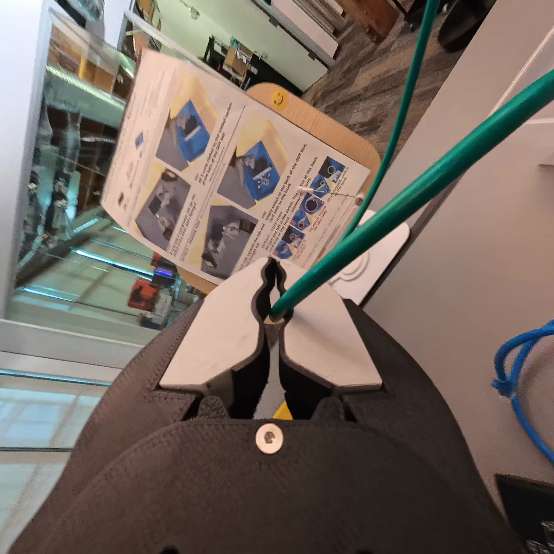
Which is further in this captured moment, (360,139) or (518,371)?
(360,139)

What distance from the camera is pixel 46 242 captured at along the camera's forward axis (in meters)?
3.361

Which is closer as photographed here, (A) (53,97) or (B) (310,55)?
(A) (53,97)

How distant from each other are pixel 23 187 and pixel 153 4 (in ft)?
13.466

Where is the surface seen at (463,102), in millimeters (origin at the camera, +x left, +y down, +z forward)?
(-329, -309, 410)

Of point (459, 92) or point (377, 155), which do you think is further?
point (459, 92)

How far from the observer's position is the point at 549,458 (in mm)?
205

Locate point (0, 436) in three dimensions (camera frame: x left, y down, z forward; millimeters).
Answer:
(2419, 1397, 2033)

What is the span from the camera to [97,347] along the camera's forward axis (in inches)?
109.46

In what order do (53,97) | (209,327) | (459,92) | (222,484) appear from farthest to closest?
(53,97)
(459,92)
(209,327)
(222,484)

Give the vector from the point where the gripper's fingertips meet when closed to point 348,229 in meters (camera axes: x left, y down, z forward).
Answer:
(-0.102, -0.057, 0.183)

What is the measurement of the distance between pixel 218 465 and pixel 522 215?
1.340 feet

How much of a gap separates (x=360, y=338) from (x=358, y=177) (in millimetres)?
325

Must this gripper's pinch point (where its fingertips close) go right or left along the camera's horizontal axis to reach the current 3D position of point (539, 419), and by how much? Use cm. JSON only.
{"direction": "right", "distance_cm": 25.0}

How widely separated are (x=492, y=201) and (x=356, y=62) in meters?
3.319

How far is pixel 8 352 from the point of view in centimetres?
253.1

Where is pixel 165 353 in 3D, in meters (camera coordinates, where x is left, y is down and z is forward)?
(0.035, 0.024, 0.073)

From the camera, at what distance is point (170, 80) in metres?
0.348

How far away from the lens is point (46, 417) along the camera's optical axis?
2.297 metres

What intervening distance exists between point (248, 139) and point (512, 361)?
1.396 ft

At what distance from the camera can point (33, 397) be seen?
93.47 inches

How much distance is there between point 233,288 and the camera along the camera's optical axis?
0.102 meters

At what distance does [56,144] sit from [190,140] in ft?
14.109

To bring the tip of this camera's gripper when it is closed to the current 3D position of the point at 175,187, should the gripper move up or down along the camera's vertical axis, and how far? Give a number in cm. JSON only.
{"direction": "up", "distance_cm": 13.5}

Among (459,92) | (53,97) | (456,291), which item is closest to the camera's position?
(456,291)

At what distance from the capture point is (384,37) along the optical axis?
86.48 inches

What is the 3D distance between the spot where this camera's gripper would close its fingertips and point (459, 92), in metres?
0.546
